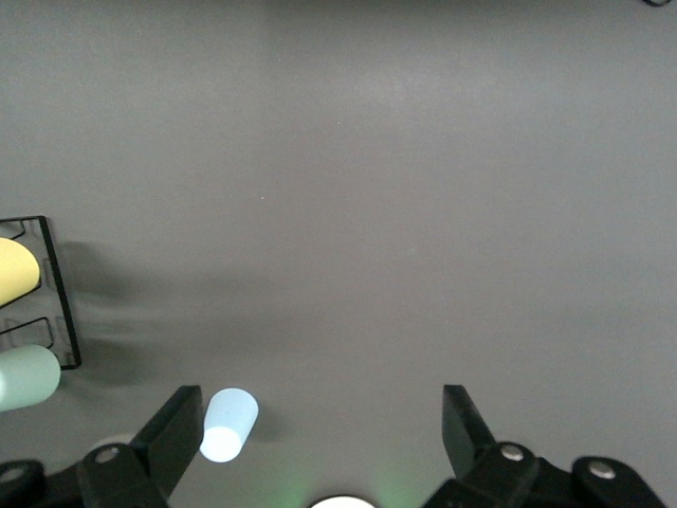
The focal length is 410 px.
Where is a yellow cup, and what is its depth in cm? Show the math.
Position in the image: (19, 269)
Edge pixels: (20, 243), (20, 296)
Apparent size = 296 - 243 = 53 px
Actual size: about 6.7 cm
Distance = focal length * actual size / apparent size = 410 * 6.7 / 53 = 51.8 cm
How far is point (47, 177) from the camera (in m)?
0.538
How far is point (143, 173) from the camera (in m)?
0.541
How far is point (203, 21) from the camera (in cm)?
49.8
